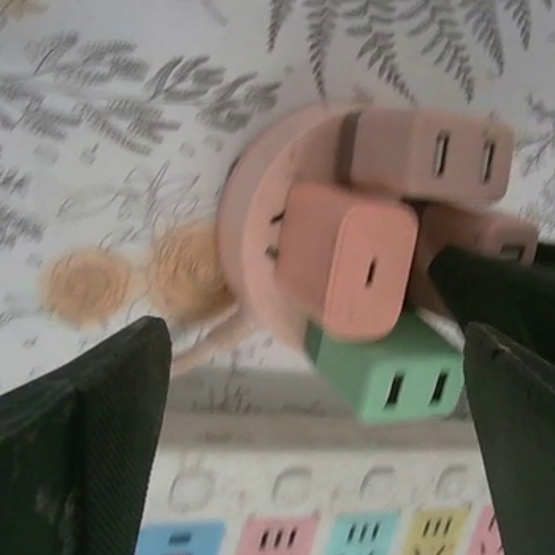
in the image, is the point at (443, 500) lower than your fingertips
yes

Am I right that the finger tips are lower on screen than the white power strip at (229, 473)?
no

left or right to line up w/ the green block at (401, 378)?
right

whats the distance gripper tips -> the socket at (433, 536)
19 centimeters

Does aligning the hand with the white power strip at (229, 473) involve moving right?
no

